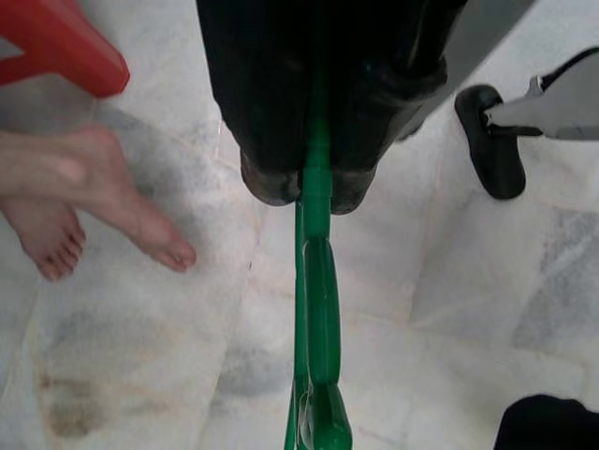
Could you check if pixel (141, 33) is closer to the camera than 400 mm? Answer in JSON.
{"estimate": false}
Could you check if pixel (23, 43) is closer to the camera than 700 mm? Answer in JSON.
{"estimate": true}
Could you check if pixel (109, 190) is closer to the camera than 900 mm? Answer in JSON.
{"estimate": true}
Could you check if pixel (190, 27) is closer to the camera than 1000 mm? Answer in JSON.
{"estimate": true}
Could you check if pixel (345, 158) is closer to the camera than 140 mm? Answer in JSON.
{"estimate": true}
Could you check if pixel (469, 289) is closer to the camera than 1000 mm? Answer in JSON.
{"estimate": true}
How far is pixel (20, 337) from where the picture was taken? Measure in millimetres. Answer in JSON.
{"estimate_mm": 587}
